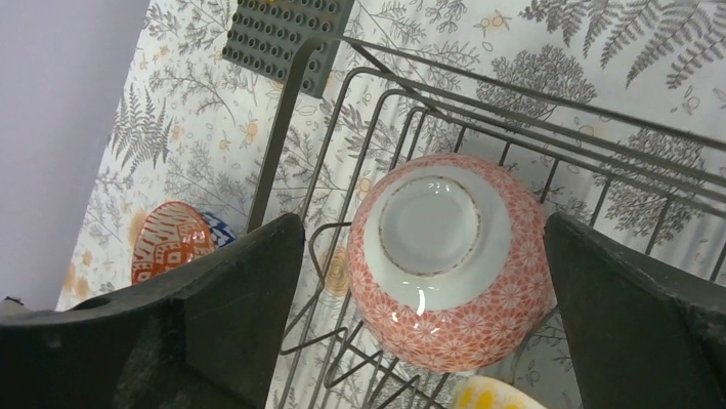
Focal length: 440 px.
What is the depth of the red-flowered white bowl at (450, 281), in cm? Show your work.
Actual size ~ 10.0 cm
Opposite edges: (438, 154), (459, 370)
Apparent size = sqrt((459 - 438)**2 + (370 - 154)**2) = 217 px
Depth = focal length * actual size / apparent size = 440 * 10.0 / 217 = 20.3 cm
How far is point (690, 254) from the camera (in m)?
0.235
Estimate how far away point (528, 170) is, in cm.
28.0
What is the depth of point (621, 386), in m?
0.092
